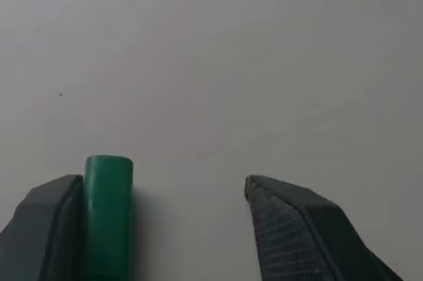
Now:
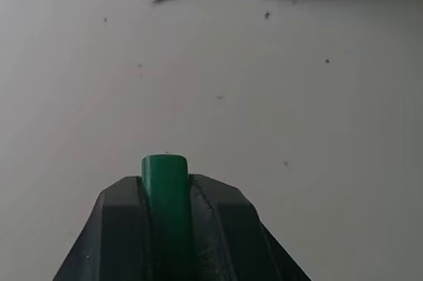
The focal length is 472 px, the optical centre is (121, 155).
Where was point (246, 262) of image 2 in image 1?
on the gripper
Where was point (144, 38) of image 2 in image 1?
out of view
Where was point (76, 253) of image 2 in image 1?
on the gripper
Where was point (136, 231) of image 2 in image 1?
on the gripper
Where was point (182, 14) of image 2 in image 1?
out of view
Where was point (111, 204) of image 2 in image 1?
on the gripper
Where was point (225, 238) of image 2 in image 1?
on the gripper
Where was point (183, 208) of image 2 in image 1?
on the gripper
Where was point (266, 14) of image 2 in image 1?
out of view
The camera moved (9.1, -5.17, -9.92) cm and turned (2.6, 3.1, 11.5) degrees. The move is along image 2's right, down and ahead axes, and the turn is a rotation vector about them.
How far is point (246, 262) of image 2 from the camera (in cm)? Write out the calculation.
In image 1: it moves with the camera, so can't triangulate
Estimated depth ≈ 6.8 cm
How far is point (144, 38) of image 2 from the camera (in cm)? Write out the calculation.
In image 1: out of view, so can't triangulate
Estimated depth ≈ 27.1 cm
